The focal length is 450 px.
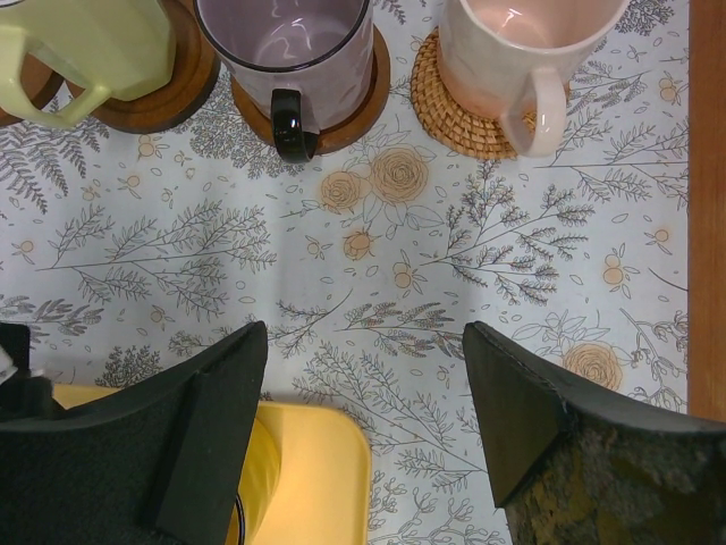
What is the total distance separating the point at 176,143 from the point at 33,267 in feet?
0.436

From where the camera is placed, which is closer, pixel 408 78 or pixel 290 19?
pixel 290 19

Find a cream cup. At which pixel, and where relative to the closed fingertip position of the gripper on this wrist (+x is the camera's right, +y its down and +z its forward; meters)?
[103,40], offset (-0.137, -0.143, 0.080)

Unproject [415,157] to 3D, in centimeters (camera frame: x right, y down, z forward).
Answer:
(3.3, -8.2, 30.3)

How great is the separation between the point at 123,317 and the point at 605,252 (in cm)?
32.9

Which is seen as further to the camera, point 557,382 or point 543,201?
point 543,201

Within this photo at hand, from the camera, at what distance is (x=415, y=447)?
11.37 inches

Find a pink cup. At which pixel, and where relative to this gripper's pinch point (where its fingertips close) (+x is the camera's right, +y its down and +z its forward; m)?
[516,45], offset (0.071, -0.127, 0.058)

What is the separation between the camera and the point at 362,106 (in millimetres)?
292

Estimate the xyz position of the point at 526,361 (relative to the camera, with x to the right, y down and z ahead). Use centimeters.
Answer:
(3.8, 2.0, 10.5)

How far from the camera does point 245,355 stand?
124 mm

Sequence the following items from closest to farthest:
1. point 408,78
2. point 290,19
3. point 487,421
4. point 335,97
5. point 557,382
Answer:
point 557,382, point 487,421, point 335,97, point 290,19, point 408,78

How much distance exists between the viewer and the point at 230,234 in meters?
0.304

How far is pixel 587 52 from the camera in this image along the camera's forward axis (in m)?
0.216

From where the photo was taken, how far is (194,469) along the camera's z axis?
0.088 meters

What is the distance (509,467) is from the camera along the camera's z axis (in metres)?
0.103

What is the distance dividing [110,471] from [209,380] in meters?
0.036

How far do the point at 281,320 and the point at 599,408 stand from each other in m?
0.243

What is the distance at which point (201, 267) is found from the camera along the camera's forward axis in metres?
0.303

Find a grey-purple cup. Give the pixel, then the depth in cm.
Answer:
[285, 45], 29.3 cm
